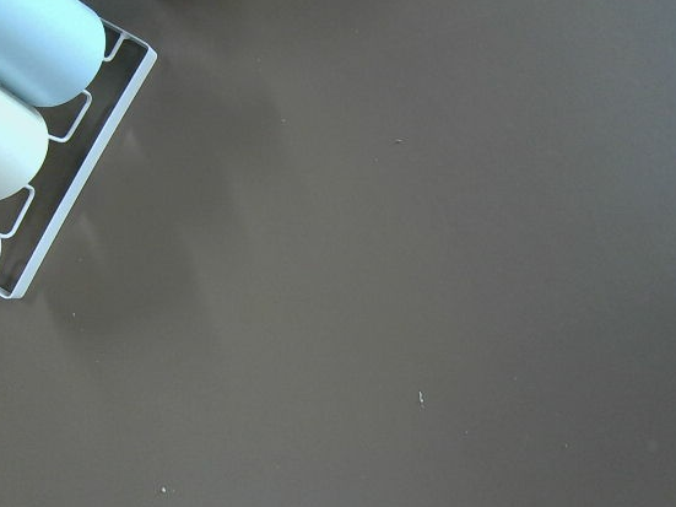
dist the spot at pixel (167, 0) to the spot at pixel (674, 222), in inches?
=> approx. 16.4 inches
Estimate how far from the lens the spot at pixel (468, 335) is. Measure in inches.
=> approx. 16.2 inches
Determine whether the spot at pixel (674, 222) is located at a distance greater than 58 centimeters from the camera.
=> no
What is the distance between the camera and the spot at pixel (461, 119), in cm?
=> approx. 42.5 centimeters
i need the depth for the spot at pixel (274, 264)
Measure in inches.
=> approx. 16.9 inches
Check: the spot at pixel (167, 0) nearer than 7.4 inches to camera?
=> no
